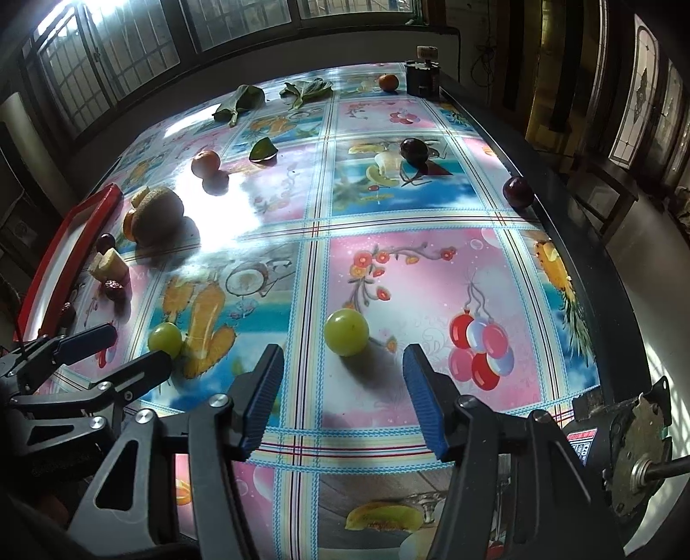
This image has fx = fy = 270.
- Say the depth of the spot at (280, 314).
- 155 millimeters from the camera.
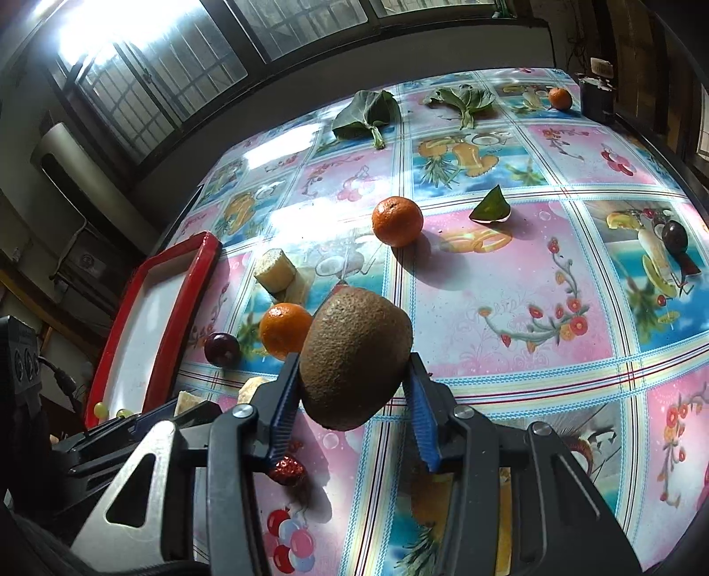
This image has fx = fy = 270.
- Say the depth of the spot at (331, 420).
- 95 millimeters from the camera.
